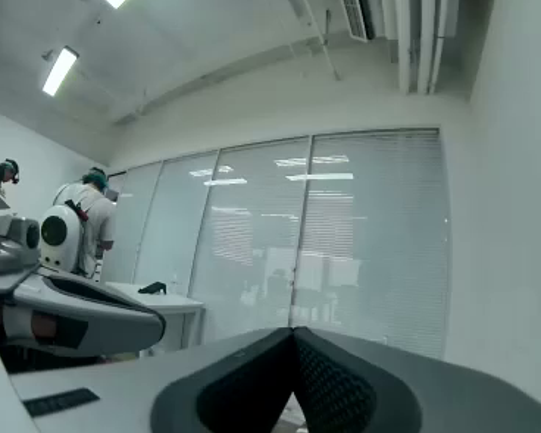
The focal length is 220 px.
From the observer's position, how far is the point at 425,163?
1.417 meters

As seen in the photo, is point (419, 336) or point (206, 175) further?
point (206, 175)

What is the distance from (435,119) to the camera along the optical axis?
1.420m

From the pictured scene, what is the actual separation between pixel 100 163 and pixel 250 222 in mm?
3859

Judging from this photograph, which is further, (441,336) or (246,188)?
(246,188)

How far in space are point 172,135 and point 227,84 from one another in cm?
105.9

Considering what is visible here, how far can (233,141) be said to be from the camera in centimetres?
239.4

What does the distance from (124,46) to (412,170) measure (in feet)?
12.256

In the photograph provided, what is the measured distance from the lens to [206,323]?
6.524 ft

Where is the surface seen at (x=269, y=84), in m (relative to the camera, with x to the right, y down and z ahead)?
(-0.038, -1.556, 2.408)

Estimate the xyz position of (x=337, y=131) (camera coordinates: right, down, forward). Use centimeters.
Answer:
(57.4, -75.4, 181.9)

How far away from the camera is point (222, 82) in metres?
2.871

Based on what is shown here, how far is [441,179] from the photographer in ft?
4.356

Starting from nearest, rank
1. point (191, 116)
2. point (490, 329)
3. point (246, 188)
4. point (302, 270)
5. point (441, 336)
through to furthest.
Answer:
point (490, 329) → point (441, 336) → point (302, 270) → point (246, 188) → point (191, 116)

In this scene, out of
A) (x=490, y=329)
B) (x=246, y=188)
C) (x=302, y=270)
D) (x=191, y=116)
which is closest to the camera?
(x=490, y=329)

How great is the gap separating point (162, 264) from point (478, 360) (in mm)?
2954

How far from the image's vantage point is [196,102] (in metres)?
3.022

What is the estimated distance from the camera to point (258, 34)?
6.818ft

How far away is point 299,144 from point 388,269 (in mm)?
1334

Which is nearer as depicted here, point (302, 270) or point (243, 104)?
point (302, 270)

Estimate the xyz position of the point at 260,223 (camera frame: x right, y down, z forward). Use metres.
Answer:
(-0.086, 0.065, 1.969)

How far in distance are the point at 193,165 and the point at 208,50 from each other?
4.755 ft

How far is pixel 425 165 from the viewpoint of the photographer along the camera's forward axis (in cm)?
141.4
